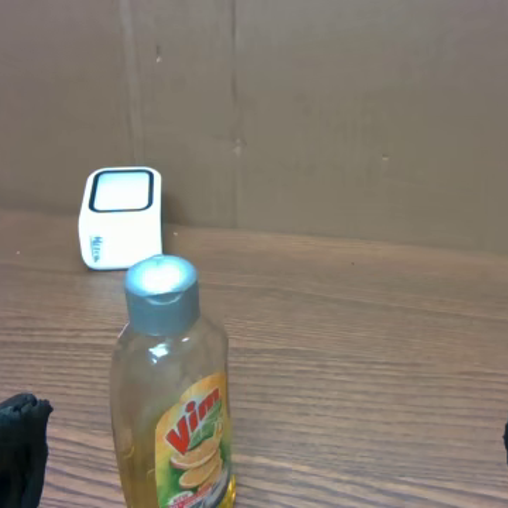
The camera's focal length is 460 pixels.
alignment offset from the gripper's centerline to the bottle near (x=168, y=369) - 5.2 cm left, 5.7 cm down.
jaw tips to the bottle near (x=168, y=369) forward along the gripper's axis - 8.6 cm.
